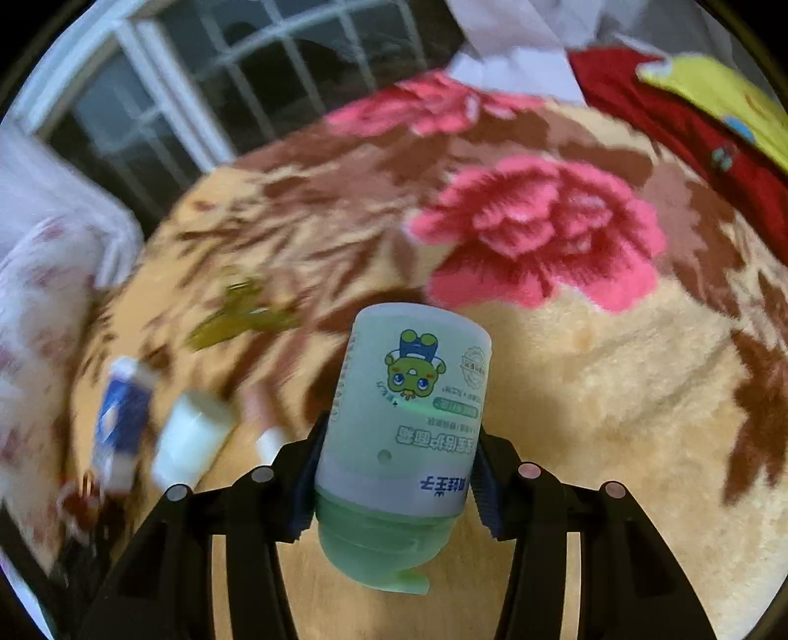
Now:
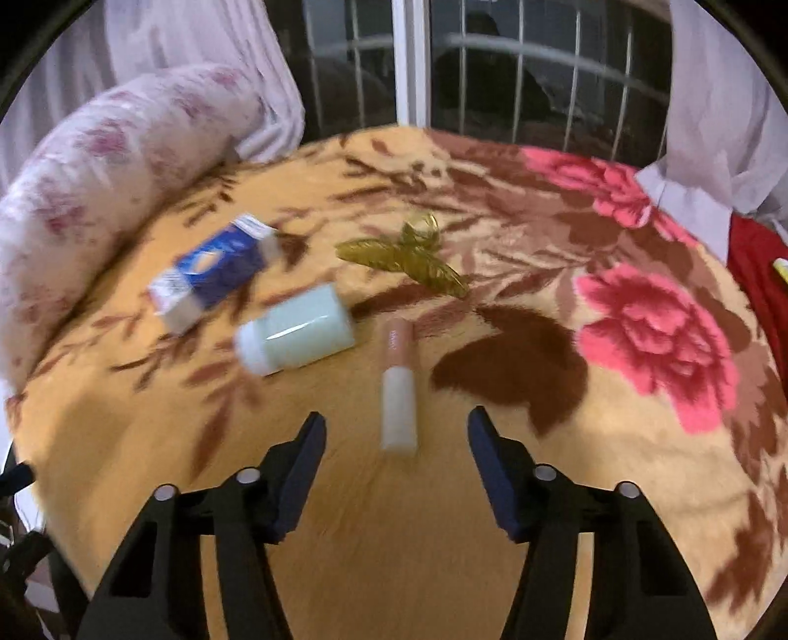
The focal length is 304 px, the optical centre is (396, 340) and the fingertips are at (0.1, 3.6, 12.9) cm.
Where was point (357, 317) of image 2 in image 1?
[229, 397]
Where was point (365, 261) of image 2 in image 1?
[213, 341]
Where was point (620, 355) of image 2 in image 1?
[489, 278]
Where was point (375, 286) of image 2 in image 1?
[230, 358]
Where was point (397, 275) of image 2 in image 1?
[241, 337]
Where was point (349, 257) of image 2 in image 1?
[201, 345]
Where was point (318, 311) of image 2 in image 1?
[187, 424]
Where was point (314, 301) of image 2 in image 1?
[180, 417]
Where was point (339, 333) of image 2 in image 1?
[213, 428]
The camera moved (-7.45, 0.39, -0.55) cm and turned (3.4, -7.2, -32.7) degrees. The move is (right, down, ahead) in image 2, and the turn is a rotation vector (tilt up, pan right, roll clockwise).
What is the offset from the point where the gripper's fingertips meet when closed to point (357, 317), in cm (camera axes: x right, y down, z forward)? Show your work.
Same point in image 1: (229, 397)
Lens distortion: too large to triangulate
Estimated depth ≈ 20.4 cm
Right of the camera = (x - centre x) * depth / focal length = (357 - 396) * 20.4 / 304 = -2.6 cm
Down from the camera = (y - centre y) * depth / focal length = (317 - 340) * 20.4 / 304 = -1.5 cm
Offset = (right, down, depth) - fingertips = (-2.6, -1.5, 20.4) - (0.1, 3.6, 12.9) = (-2.7, -5.1, 7.5) cm
Between the fingers? no
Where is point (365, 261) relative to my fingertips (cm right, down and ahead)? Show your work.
Same point in image 1: (213, 341)
Lens distortion: too large to triangulate
Estimated depth ≈ 22.8 cm
Right of the camera ≈ -2.4 cm
Down from the camera ≈ -6.1 cm
Offset = (right, down, depth) - fingertips = (-2.4, -6.1, 22.8) - (0.1, 3.6, 12.9) = (-2.5, -9.7, 9.9) cm
Between the fingers? no
